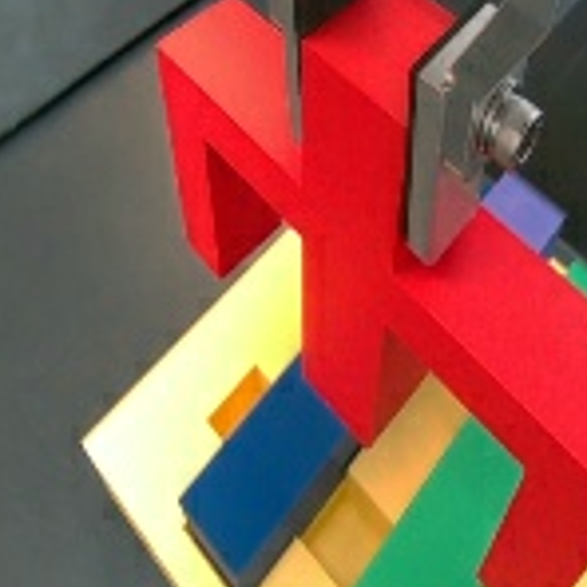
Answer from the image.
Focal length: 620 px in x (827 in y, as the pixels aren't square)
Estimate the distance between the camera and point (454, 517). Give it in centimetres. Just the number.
25
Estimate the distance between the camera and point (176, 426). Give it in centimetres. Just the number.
30
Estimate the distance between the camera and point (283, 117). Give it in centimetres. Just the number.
17
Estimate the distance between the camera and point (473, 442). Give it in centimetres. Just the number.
26
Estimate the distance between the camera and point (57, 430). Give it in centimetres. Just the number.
37
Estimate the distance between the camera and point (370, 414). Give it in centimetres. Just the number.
19
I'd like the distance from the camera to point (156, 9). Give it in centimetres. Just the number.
52
